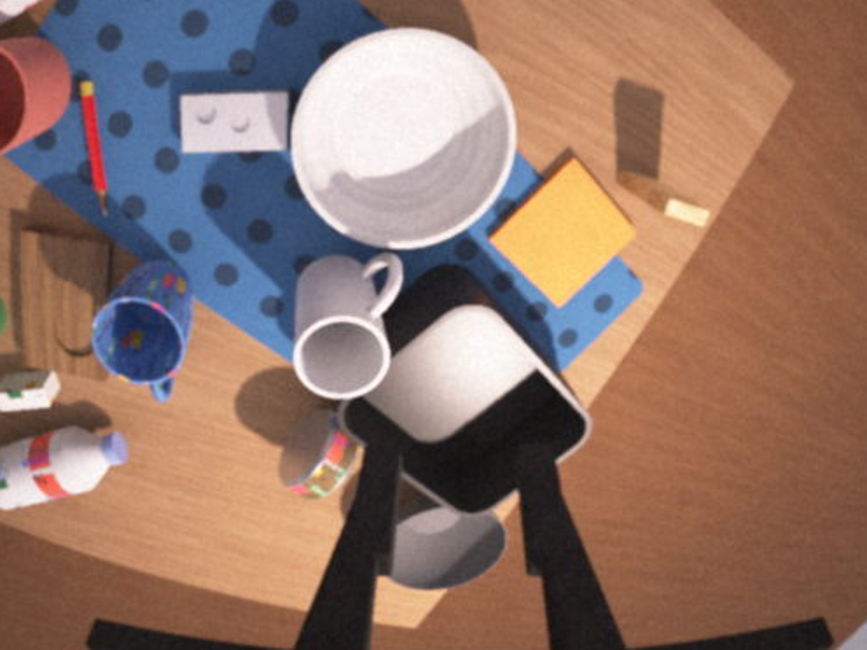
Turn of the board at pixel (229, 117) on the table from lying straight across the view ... 4 degrees
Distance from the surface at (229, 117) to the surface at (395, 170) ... 5 inches
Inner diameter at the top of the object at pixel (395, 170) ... 6 inches
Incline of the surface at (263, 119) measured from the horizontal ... 0 degrees
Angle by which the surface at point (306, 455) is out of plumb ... 1 degree
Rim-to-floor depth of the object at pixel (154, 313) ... 3 inches
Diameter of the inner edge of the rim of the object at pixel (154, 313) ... 3 inches
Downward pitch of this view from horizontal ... 59 degrees
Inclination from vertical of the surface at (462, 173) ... 50 degrees
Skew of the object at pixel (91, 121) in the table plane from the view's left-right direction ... 90 degrees
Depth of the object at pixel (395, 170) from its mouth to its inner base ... 2 inches
